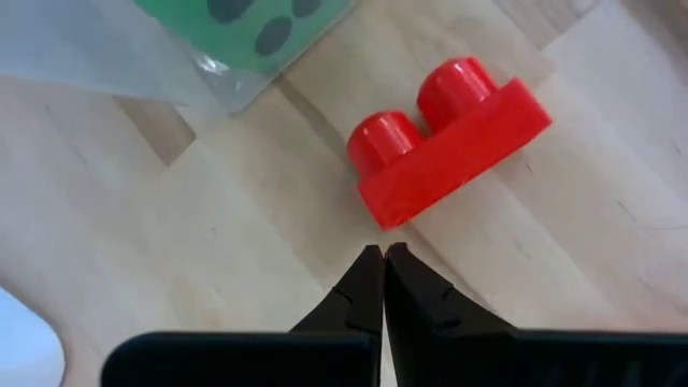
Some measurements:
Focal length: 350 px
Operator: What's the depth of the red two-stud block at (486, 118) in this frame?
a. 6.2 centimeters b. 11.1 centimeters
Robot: b
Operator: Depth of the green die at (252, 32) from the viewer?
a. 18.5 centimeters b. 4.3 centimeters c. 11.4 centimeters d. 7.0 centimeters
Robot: c
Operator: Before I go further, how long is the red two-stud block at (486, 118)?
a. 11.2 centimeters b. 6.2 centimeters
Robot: b
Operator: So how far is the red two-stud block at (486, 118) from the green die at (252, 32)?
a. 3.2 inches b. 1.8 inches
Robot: a
